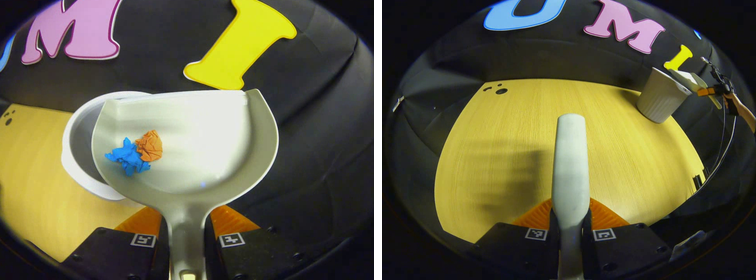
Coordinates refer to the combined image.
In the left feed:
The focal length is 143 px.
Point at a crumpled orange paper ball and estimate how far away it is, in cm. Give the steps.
Pixel: (150, 146)
Endpoints: (138, 152), (162, 141)
Span in pixels = sqrt((162 - 138)**2 + (152 - 141)**2) = 26 px
True span ~ 3.1 cm
Depth = focal length * true span / span in pixels = 143 * 3.1 / 26 = 17.1 cm
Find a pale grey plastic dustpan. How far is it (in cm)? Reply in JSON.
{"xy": [211, 151], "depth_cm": 15.5}
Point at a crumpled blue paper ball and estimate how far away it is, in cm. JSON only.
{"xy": [125, 156], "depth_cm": 15.1}
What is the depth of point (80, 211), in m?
0.204
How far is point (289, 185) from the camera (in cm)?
43.2
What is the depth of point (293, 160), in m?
0.415
